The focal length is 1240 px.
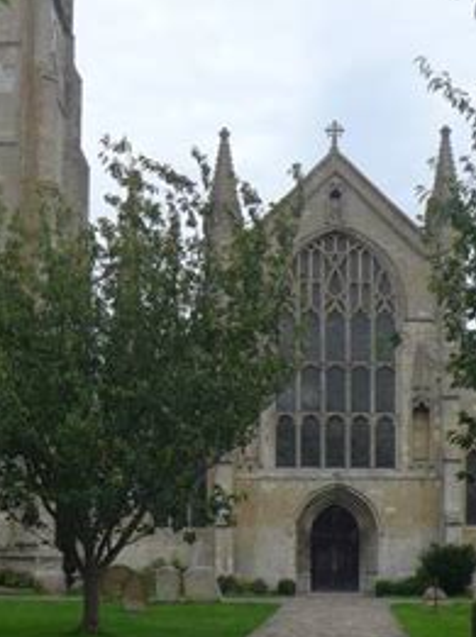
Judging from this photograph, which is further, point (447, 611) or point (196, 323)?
point (447, 611)

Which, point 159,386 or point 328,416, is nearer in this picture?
point 159,386

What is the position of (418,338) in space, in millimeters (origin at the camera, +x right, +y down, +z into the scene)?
(6423, 750, 44833)

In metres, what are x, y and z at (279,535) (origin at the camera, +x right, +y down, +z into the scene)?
(1.47, 7.60, 42.90)

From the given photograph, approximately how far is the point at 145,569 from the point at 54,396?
1842 cm

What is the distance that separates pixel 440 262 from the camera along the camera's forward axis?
16158mm

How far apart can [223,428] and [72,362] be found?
2.80 metres

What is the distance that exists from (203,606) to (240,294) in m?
12.6

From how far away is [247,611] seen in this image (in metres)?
29.3

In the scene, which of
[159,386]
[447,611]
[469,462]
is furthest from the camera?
[469,462]

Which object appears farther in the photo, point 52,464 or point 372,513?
point 372,513

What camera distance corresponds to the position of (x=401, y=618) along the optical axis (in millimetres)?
27285

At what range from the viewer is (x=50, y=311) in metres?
20.7

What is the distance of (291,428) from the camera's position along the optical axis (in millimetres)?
44696

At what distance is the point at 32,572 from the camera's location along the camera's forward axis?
3641 centimetres

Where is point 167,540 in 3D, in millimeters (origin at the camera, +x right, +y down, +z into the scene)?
(-2483, 7808, 42969)

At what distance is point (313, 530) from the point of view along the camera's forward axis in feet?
144

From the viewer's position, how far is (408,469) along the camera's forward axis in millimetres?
43581

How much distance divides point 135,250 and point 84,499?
4291mm

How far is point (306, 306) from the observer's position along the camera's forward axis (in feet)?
148

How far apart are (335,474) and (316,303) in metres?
6.51

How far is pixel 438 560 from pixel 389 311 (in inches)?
425

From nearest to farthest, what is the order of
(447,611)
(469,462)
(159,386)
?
(159,386), (447,611), (469,462)
